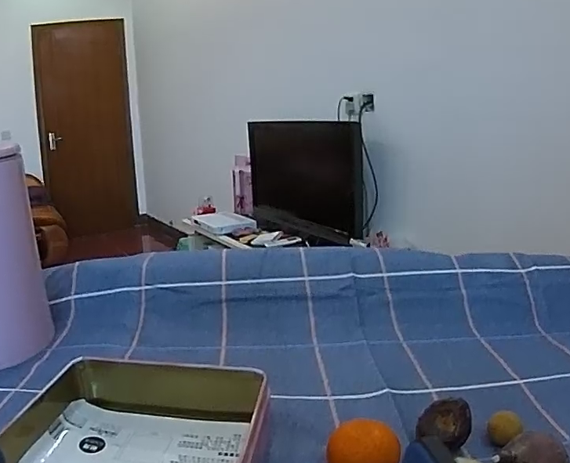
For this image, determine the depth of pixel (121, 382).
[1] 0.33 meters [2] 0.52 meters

1

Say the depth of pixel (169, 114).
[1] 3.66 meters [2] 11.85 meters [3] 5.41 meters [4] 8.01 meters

1

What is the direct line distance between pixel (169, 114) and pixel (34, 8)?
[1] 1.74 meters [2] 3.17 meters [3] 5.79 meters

1

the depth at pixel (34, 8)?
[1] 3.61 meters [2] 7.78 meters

1

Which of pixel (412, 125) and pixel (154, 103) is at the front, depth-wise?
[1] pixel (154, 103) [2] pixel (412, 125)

2

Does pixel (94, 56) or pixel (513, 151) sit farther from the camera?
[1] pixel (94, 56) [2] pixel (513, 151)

1

